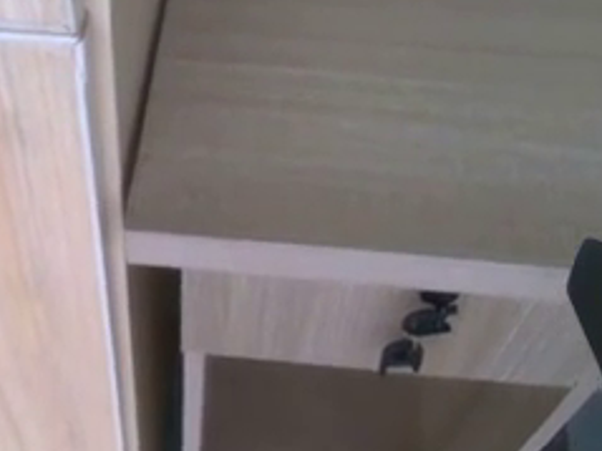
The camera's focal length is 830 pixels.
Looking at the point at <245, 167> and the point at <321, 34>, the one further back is the point at <321, 34>.
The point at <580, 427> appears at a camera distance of 121.1 centimeters.
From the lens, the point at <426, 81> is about 51.8 centimeters away.
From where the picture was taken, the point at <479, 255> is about 43.8 centimeters away.
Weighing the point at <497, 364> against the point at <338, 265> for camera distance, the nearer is the point at <338, 265>.
